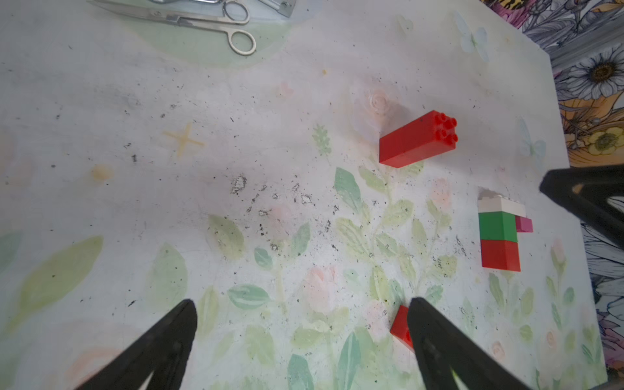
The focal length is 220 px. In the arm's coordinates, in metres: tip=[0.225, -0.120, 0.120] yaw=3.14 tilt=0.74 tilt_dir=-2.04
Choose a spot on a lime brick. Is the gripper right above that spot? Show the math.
Lime brick: pixel (497, 222)
Where the gripper would land: (257, 270)
Error right in the image: about 0.344 m
Error up in the image: about 0.043 m
Image right, in the arm's axes = (cos(yaw), sin(yaw)) = (cos(3.14), sin(3.14)) = (-1.000, 0.002)
Image up, in the arm's axes = (-sin(yaw), cos(yaw)) = (-0.002, -1.000)
Move = error right * image right + error up * image up = 0.344 * (-1.000, 0.002) + 0.043 * (-0.002, -1.000) = (-0.344, -0.042) m
Target = tip + move = (0.225, -0.120) + (-0.344, -0.042) = (-0.119, -0.162) m
Distance to move = sqrt((-0.344)^2 + (-0.042)^2) = 0.347 m
Lined up (within 0.02 m)? 0.347 >= 0.02, so no
